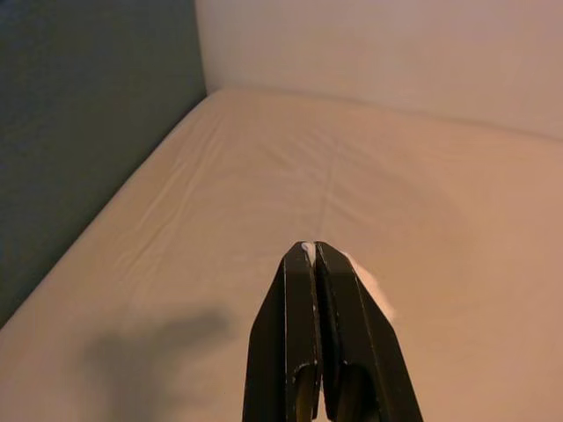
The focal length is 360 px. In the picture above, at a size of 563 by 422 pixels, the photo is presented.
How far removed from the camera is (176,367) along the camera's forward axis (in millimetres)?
411

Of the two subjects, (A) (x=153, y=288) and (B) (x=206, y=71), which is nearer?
(A) (x=153, y=288)

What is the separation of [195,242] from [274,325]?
48.8 centimetres

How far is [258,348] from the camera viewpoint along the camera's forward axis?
7.1 centimetres

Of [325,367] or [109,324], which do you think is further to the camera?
[109,324]

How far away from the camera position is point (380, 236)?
549 mm

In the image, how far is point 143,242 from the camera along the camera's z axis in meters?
0.545

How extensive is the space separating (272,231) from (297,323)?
0.486 m

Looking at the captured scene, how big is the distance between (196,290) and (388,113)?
59.8 centimetres

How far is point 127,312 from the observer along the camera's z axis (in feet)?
1.517

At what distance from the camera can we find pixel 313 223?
57.0cm

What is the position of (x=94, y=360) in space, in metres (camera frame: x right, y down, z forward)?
(-0.221, 0.178, 0.421)

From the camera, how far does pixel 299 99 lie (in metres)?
0.857

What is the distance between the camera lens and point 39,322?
1.493 feet

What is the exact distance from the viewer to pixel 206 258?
0.521 metres

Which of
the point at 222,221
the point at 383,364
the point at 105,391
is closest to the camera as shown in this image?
the point at 383,364

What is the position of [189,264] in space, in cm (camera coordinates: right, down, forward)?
(-13.3, 8.0, 51.5)

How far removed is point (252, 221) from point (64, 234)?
0.944 ft

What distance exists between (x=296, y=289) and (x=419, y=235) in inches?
20.16

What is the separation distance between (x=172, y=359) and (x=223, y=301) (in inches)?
3.58

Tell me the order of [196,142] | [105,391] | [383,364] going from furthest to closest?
[196,142] > [105,391] > [383,364]

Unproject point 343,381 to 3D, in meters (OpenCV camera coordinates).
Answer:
(0.012, 0.033, 0.068)
